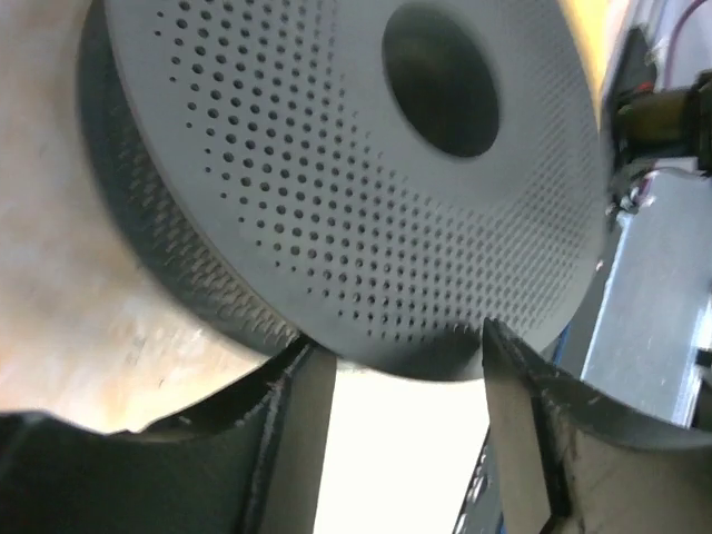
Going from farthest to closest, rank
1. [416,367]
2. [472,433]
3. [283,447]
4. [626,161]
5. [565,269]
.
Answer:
[626,161]
[472,433]
[565,269]
[416,367]
[283,447]

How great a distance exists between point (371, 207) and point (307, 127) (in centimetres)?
2.7

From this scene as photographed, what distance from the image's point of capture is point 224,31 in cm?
12.4

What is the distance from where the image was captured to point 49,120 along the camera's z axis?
171 mm

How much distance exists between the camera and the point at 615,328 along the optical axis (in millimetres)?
485

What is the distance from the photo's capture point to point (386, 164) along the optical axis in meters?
0.139

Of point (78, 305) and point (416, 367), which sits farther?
point (78, 305)

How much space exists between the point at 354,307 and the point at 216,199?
1.72 inches

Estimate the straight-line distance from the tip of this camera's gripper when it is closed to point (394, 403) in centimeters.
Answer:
15.7

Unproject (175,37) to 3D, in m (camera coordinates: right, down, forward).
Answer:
(-0.043, -0.055, 0.119)

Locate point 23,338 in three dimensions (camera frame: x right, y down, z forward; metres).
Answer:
(-0.111, 0.024, 0.174)

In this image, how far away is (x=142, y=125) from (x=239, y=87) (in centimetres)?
2.6

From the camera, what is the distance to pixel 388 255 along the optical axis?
0.452 feet

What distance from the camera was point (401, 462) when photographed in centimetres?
30.2

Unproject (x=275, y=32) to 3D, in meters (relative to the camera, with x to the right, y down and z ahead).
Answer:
(-0.021, -0.062, 0.129)

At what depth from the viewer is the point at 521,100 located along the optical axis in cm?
17.5

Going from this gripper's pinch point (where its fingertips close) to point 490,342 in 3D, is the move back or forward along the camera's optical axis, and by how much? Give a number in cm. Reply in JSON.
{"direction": "back", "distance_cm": 1.9}

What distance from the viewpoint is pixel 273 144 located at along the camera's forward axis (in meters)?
0.124

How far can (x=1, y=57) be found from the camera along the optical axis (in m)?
0.162

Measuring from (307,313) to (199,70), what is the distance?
0.214 feet

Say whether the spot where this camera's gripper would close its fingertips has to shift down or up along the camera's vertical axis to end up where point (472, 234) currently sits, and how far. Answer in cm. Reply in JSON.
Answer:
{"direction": "up", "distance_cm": 3.0}

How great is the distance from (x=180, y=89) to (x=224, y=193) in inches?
1.03

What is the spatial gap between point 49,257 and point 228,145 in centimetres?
9.7

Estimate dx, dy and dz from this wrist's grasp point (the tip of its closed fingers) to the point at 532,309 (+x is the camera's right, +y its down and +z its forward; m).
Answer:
(0.045, -0.004, 0.014)

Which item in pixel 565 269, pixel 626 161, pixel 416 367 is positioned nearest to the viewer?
pixel 416 367

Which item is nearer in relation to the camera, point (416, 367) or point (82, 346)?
point (416, 367)
